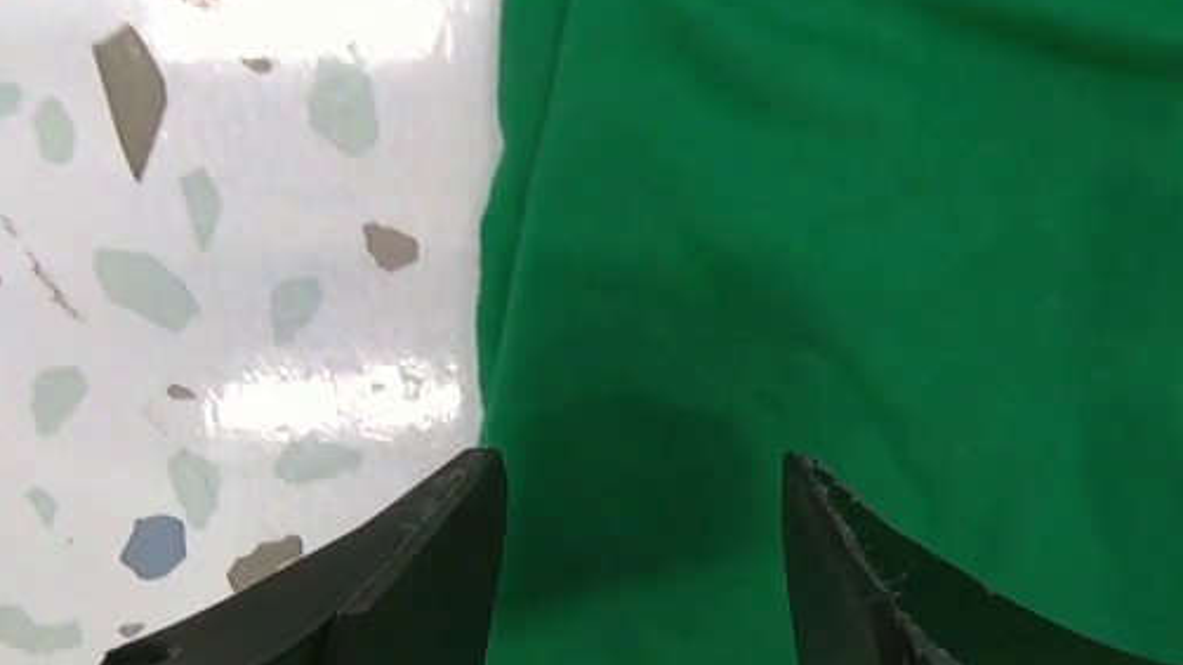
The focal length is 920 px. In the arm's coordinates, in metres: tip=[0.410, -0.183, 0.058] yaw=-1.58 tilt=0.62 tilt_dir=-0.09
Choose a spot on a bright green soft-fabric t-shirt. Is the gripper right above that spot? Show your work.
Bright green soft-fabric t-shirt: pixel (983, 126)
Spot straight below the gripper: (637, 412)
Error right in the picture ≈ 0.065 m
Error up in the picture ≈ 0.055 m
Picture right, in the arm's axes = (cos(yaw), sin(yaw)) = (cos(-1.58), sin(-1.58)) = (-0.009, -1.000)
Picture up, in the arm's axes = (-sin(yaw), cos(yaw)) = (1.000, -0.009)
Move = error right × picture right + error up × picture up = 0.065 × (-0.009, -1.000) + 0.055 × (1.000, -0.009) = (0.054, -0.065) m
New position = tip + move = (0.410, -0.183) + (0.054, -0.065) = (0.464, -0.248) m
Distance to move = √(0.054² + (-0.065)²) = 0.085 m
Lined up (within 0.02 m)? 0.085 ≥ 0.02, so no
